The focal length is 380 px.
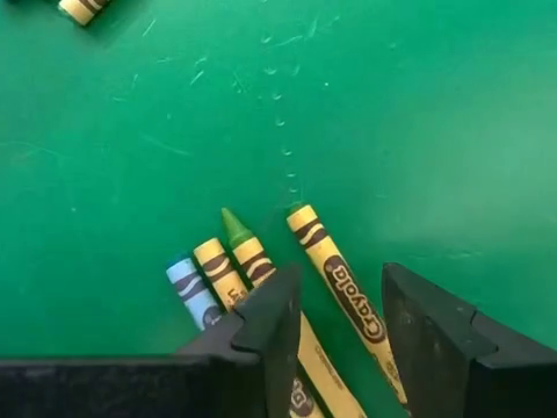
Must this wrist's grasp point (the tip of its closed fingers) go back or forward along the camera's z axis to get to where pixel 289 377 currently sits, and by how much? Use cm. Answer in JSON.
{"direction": "back", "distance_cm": 2.7}

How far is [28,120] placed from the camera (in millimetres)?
132

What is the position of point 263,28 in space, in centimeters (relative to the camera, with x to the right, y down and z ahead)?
(-0.4, -5.8, 12.2)

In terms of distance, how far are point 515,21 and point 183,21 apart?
10.6 cm

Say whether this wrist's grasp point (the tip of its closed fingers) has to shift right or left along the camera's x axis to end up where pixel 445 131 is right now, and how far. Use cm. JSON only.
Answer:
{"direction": "right", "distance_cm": 3.3}

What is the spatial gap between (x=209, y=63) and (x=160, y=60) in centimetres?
1.6

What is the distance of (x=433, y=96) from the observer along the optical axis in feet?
0.38

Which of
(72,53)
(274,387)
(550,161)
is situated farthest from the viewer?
(72,53)

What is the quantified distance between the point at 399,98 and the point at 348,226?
4.4cm

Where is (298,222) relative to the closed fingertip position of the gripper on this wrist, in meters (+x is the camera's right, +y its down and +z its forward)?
(-0.012, -0.016, 0.007)

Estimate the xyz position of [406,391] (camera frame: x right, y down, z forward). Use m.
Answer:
(0.030, 0.042, 0.084)

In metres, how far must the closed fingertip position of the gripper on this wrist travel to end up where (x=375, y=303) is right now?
0.02

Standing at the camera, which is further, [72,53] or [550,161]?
[72,53]

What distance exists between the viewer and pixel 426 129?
0.12 m

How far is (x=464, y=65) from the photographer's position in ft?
0.37

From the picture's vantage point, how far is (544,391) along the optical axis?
0.04 meters

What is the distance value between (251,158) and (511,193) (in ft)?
0.27

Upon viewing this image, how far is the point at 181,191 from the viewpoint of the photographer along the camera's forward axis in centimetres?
12.4

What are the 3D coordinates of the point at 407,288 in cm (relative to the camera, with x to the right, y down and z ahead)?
(3.0, 1.8, 8.4)

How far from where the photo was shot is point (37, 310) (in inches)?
5.11

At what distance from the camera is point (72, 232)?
12.9 centimetres

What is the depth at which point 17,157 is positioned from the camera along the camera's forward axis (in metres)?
0.13

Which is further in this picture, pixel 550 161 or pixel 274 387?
pixel 550 161

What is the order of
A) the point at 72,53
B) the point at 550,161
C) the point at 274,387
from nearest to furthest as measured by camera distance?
the point at 274,387 < the point at 550,161 < the point at 72,53

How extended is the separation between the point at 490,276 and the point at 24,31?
0.563 ft

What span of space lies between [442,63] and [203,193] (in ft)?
0.28
